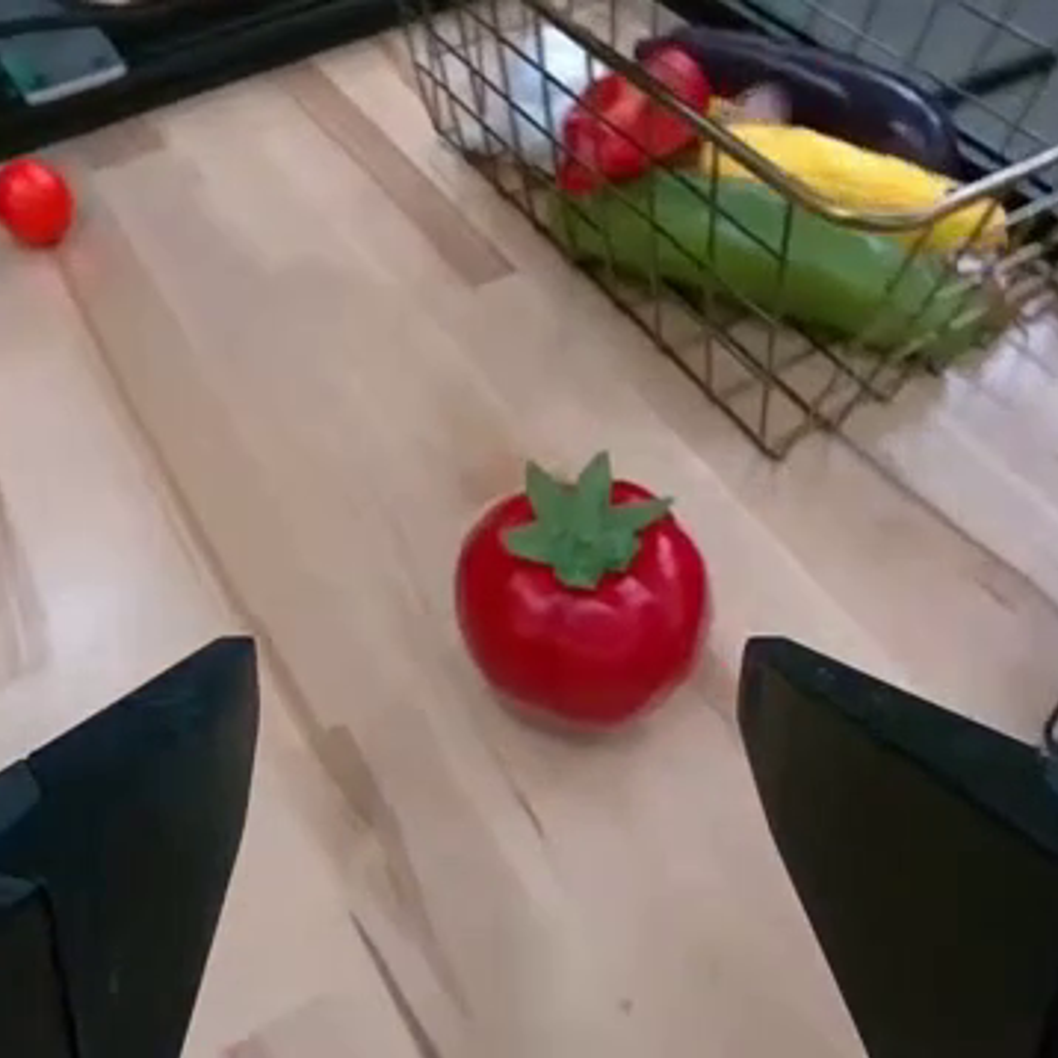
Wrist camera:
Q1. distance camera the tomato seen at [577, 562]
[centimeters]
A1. 24.1

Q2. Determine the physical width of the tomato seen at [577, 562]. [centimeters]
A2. 6.5

